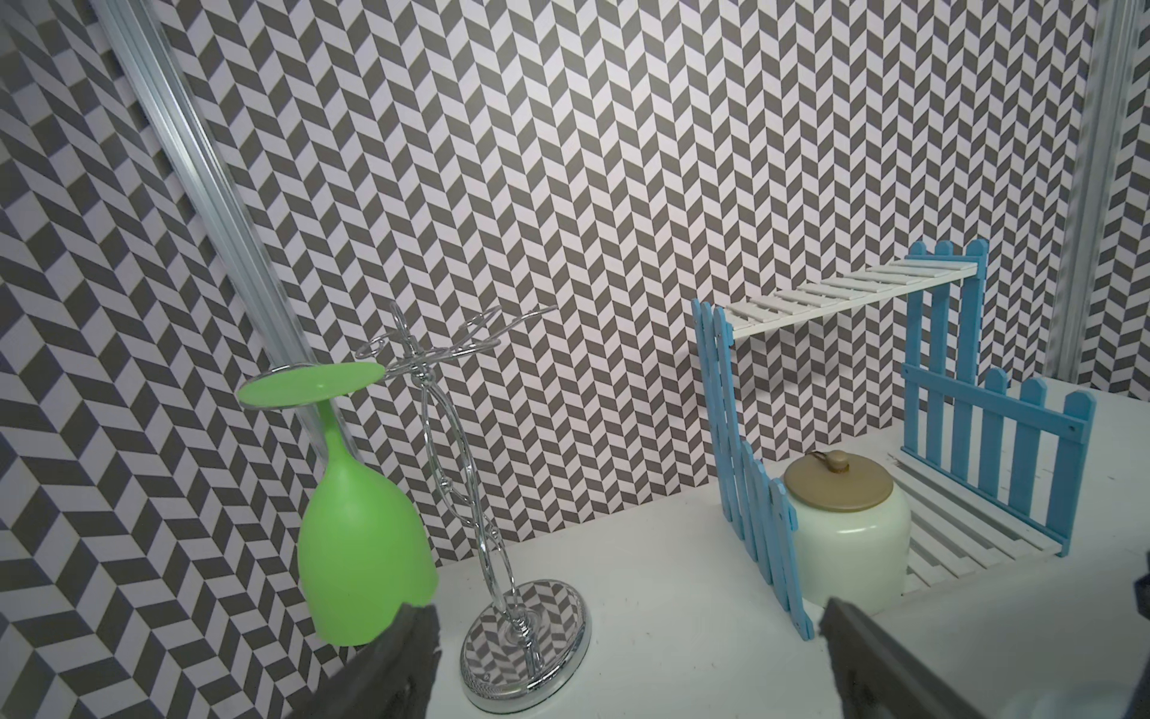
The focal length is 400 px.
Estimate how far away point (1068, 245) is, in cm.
66.1
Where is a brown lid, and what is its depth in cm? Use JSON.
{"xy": [836, 480], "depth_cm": 39.8}
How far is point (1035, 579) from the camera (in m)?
0.394
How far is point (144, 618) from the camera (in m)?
0.299
